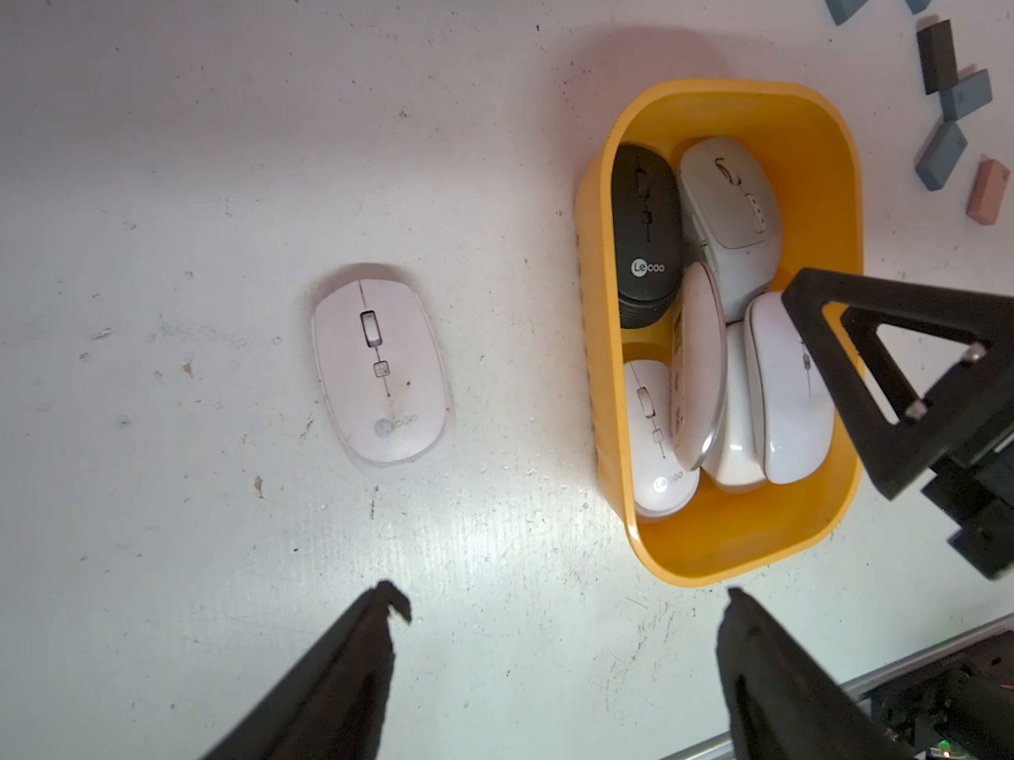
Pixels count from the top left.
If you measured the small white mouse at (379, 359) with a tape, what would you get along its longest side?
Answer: From one end to the other, the small white mouse at (379, 359) is roughly 0.088 m.
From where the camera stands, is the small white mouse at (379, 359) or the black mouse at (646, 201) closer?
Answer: In this photo, of the small white mouse at (379, 359) and the black mouse at (646, 201), the one closer to the camera is the small white mouse.
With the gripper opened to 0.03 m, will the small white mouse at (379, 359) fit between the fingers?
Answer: Nope
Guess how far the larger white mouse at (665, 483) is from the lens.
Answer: From the viewpoint of this photo, the larger white mouse at (665, 483) is 0.275 m away.
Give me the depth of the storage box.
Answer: The camera's distance to the storage box comes out to 0.287 m.
